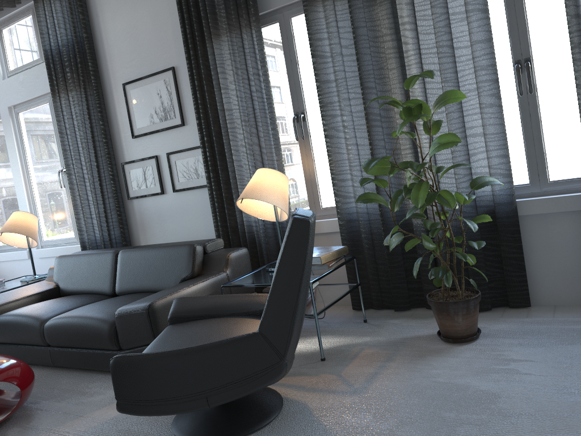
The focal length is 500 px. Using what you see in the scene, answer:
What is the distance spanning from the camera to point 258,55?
11.4ft

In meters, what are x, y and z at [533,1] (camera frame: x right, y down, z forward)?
(1.31, -1.05, 2.71)

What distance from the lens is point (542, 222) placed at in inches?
109

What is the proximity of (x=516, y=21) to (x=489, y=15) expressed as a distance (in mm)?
155

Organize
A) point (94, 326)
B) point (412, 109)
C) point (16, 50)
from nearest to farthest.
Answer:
point (412, 109)
point (94, 326)
point (16, 50)

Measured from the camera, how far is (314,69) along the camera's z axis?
323 centimetres

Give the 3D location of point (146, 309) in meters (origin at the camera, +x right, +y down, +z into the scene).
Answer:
(-0.74, 0.57, 2.57)

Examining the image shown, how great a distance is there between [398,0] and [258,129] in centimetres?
123

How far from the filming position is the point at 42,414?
2439mm

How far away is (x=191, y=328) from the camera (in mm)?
2220

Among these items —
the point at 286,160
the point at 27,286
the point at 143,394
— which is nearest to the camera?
the point at 143,394

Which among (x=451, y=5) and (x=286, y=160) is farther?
(x=286, y=160)

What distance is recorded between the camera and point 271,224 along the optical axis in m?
3.52

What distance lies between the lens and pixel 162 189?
4164mm

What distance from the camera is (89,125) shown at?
4348 millimetres

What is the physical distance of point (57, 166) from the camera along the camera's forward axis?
4.93m

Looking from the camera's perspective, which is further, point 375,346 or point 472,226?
point 375,346

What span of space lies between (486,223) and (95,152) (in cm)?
322

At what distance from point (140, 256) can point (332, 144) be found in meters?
1.50

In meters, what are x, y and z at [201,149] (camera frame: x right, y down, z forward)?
(-0.67, -0.36, 3.80)

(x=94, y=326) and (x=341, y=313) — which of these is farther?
(x=341, y=313)

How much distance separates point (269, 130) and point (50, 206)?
2.83 m

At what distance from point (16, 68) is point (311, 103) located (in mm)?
3317
